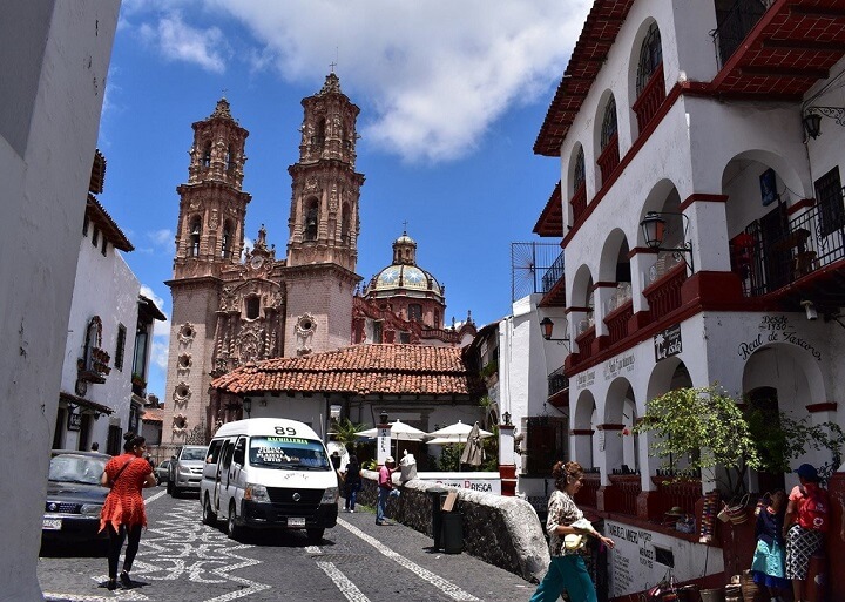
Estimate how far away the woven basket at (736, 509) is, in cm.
862.5
